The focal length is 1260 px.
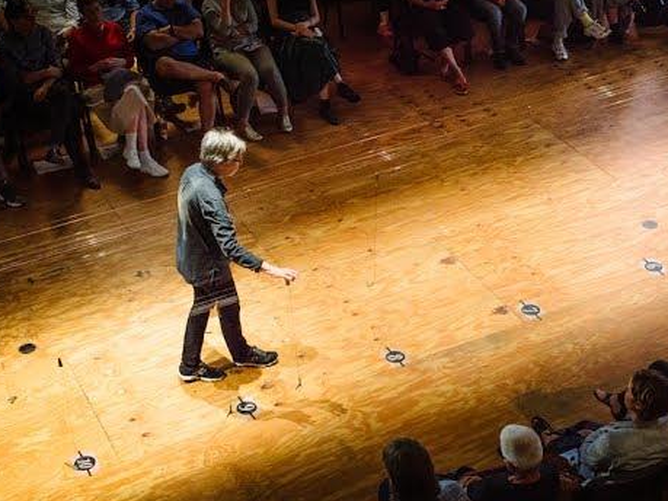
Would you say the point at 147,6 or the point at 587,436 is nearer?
the point at 587,436

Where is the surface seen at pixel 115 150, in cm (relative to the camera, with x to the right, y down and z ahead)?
(-133, -61, 775)

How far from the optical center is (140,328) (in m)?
6.29

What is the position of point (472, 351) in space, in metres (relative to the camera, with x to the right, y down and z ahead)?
(0.66, 0.48, 6.02)

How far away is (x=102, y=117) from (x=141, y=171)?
0.40 meters

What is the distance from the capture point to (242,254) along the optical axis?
17.5 ft

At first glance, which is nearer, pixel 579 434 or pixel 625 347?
pixel 579 434

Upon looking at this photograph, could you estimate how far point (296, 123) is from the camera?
8.04 meters

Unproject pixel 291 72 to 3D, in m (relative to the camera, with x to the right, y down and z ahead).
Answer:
(-0.27, -1.12, 7.95)

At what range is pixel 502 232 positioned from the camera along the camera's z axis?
6.85 metres

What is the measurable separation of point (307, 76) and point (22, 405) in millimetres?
3060

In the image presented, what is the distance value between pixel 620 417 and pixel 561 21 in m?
4.20

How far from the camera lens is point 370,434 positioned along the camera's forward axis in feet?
18.3

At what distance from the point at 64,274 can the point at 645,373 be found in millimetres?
3321

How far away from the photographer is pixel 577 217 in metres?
6.94

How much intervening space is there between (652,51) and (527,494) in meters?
5.14

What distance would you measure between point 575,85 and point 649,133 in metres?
0.80

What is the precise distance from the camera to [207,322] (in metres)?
5.97

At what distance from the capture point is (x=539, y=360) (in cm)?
593

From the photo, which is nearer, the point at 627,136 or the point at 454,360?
the point at 454,360

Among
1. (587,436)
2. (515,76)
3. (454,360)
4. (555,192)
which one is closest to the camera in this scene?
(587,436)

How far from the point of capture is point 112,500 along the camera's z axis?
5304 millimetres

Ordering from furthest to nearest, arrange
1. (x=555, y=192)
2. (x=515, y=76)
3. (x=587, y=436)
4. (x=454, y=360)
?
(x=515, y=76), (x=555, y=192), (x=454, y=360), (x=587, y=436)
